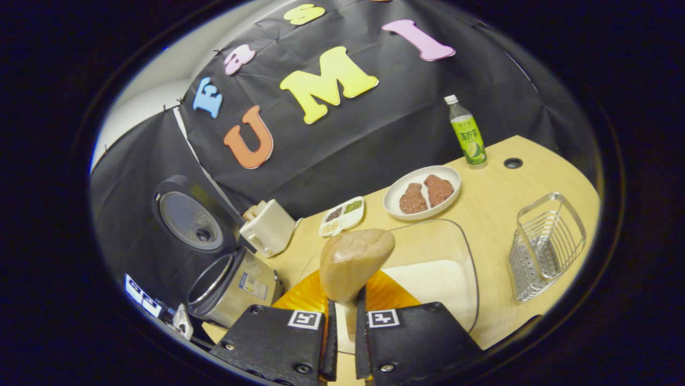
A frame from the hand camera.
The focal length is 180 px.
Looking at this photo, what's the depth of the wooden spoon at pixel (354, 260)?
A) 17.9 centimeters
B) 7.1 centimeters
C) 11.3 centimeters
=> B)
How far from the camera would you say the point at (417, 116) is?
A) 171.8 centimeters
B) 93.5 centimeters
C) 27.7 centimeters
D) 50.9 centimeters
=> D)
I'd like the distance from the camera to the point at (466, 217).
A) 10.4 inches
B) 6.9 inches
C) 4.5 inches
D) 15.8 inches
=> A)
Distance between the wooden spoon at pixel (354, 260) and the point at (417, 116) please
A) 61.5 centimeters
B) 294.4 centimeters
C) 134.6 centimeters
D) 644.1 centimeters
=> A)
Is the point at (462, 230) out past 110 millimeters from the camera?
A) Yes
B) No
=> A)
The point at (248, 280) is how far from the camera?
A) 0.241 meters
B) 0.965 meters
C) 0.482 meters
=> A)
